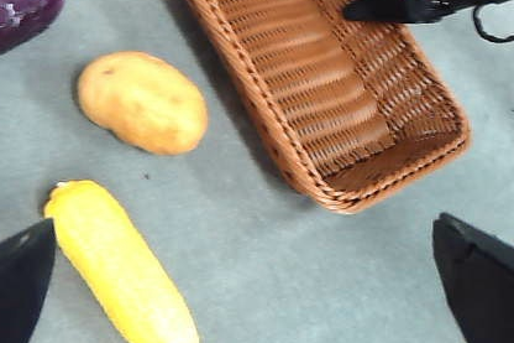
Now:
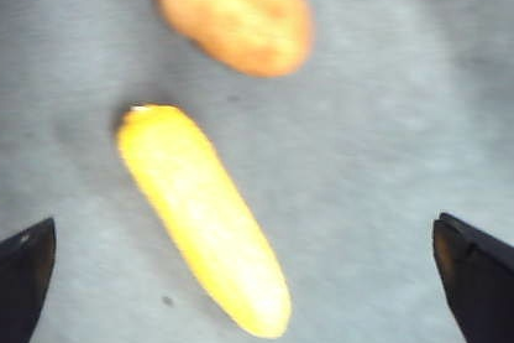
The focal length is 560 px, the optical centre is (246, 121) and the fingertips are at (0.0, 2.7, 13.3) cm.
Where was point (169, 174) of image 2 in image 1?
[88, 234]
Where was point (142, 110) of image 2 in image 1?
[64, 185]
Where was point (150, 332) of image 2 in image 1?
out of view
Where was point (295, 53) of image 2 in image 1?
[195, 131]
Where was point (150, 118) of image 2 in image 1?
[70, 190]
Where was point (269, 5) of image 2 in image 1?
[169, 94]
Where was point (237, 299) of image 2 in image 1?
[152, 339]
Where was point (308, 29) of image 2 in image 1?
[202, 111]
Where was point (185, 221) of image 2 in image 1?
[103, 273]
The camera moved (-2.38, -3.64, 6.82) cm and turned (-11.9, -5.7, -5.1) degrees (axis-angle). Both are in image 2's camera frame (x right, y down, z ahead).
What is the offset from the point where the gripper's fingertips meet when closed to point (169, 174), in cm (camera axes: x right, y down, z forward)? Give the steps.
In image 1: (88, 234)
Lens distortion: small
Corrected for the turn = (88, 234) rotated by (11.9, 5.7, 5.1) degrees = (145, 104)
Disparity in y = 104 − 174 = -70 px
Pixels from centre = 104 − 121 = -17 px
Depth = (focal length × move down − pixels from centre × move ahead) ÷ disparity = (560 × (-3.64) − (-17) × 6.82) ÷ (-70) = (-2038.4 − (-115.94)) ÷ (-70) = -1922.46 ÷ (-70) = 27.5 cm
Right of the camera = (x − centre x) × depth ÷ focal length = (169 − 246) × 27.5 ÷ 560 = -3.8 cm
Down from the camera = (y − centre y) × depth ÷ focal length = (174 − 121) × 27.5 ÷ 560 = 2.6 cm
Offset = (right, down, depth) − fingertips = (-3.8, 2.6, 27.5) − (0.0, 2.7, 13.3) = (-3.8, -0.1, 14.2) cm
Between the fingers? no
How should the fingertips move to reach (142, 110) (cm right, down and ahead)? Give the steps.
In image 1: (64, 185)
Lens distortion: small
Corrected for the turn = (64, 185) rotated by (11.9, 5.7, 5.1) degrees = (124, 55)
Disparity in y = 55 − 110 = -55 px
Pixels from centre = 55 − 121 = -66 px
Depth = (focal length × move down − pixels from centre × move ahead) ÷ disparity = (560 × (-3.64) − (-66) × 6.82) ÷ (-55) = (-2038.4 − (-450.12)) ÷ (-55) = -1588.28 ÷ (-55) = 28.9 cm
Right of the camera = (x − centre x) × depth ÷ focal length = (142 − 246) × 28.9 ÷ 560 = -5.4 cm
Down from the camera = (y − centre y) × depth ÷ focal length = (110 − 121) × 28.9 ÷ 560 = -0.6 cm
Offset = (right, down, depth) − fingertips = (-5.4, -0.6, 28.9) − (0.0, 2.7, 13.3) = (-5.4, -3.3, 15.6) cm
Between the fingers? no
